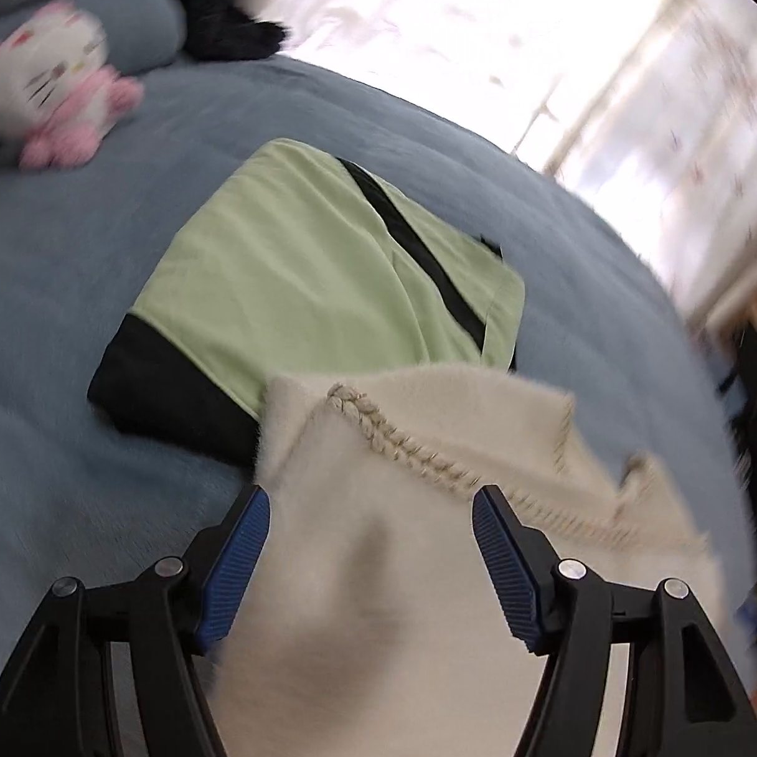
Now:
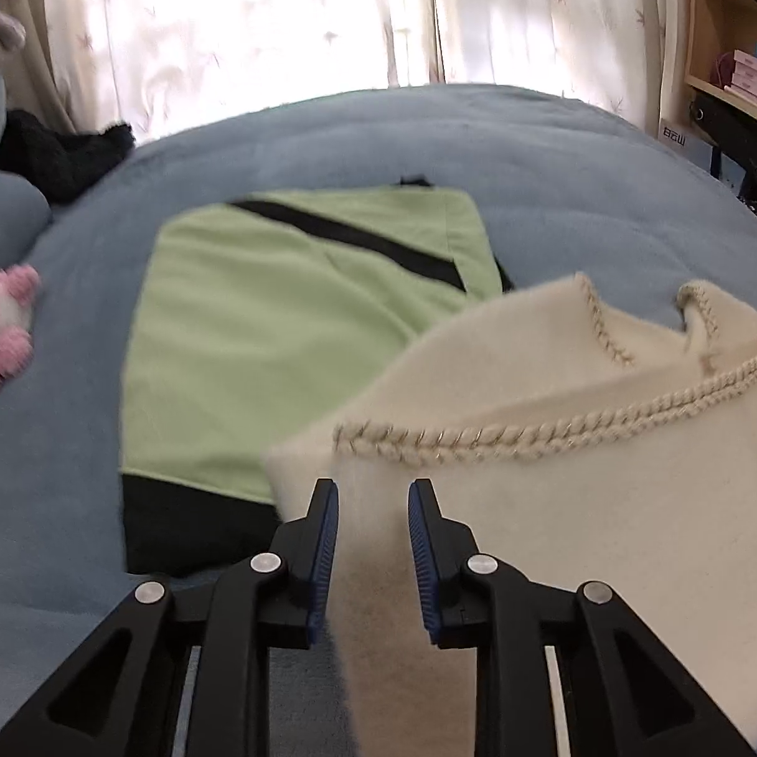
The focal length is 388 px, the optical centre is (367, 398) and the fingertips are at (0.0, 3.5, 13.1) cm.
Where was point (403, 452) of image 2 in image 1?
[375, 434]
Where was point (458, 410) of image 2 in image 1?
[432, 430]
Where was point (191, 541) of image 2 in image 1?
[165, 405]
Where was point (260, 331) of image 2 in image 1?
[315, 277]
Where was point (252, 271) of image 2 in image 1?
[332, 226]
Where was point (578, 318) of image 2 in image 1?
[551, 423]
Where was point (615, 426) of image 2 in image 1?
[531, 510]
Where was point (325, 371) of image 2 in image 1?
[349, 341]
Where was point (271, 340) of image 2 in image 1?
[320, 289]
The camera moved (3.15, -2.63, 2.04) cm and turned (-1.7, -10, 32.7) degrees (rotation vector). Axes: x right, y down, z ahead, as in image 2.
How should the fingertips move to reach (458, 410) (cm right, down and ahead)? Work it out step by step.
Same point in image 1: (432, 430)
Lens distortion: small
Corrected for the turn = (432, 430) rotated by (1.7, 10, -32.7) degrees = (505, 359)
Parallax in y = 359 - 410 = -51 px
Pixels from centre = 359 - 398 = -39 px
Depth = (focal length * move down - pixels from centre * move ahead) / parallax = (388 * (-2.63) - (-39) * 2.04) / (-51) = (-1020.44 - (-79.56)) / (-51) = -940.88 / (-51) = 18.4 cm
Right of the camera = (x - centre x) * depth / focal length = (458 - 367) * 18.4 / 388 = 4.3 cm
Down from the camera = (y - centre y) * depth / focal length = (410 - 398) * 18.4 / 388 = 0.6 cm
Offset = (right, down, depth) - fingertips = (4.3, 0.6, 18.4) - (0.0, 3.5, 13.1) = (4.3, -2.9, 5.3) cm
Would closing now pinch that exact spot? no
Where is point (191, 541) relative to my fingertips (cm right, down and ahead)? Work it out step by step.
Same point in image 1: (165, 405)
Lens distortion: too large to triangulate
Depth by eye ≈ 16.3 cm
Right of the camera ≈ -8.4 cm
Down from the camera ≈ 6.9 cm
Offset = (right, down, depth) - fingertips = (-8.4, 6.9, 16.3) - (0.0, 3.5, 13.1) = (-8.4, 3.4, 3.2) cm
Would closing now pinch that exact spot? no
